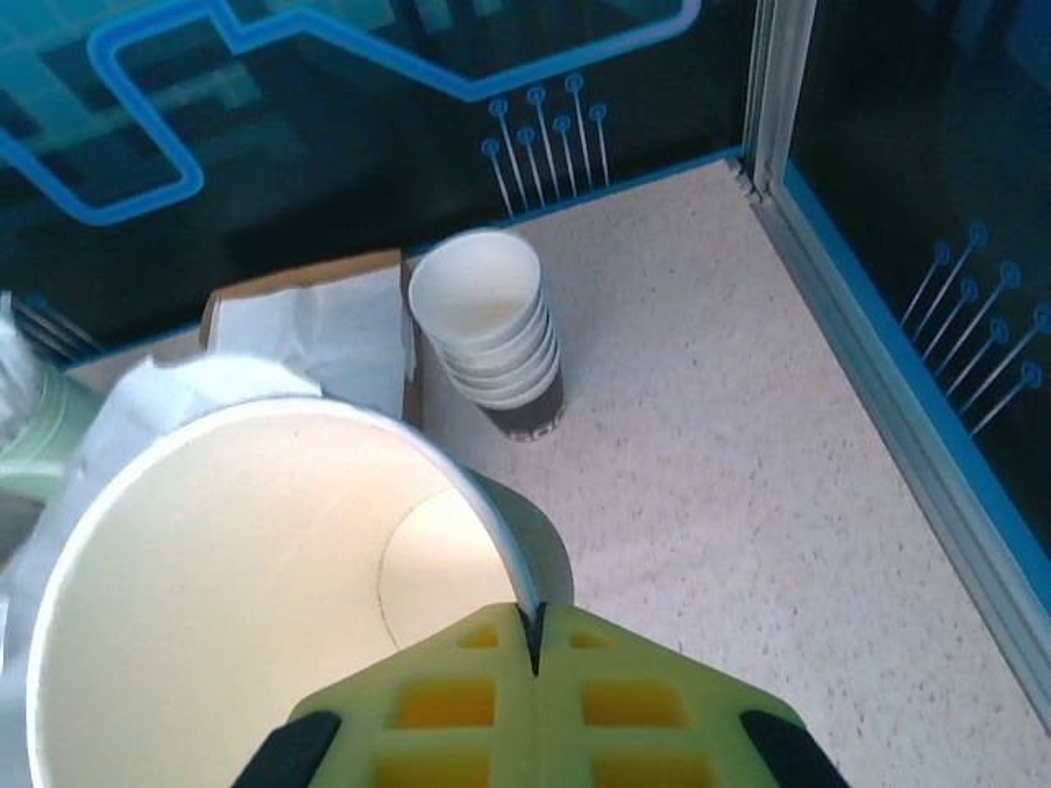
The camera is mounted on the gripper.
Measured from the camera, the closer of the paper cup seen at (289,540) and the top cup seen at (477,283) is the paper cup.
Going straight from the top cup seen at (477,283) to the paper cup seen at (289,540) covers two hundred ninety-seven millimetres.
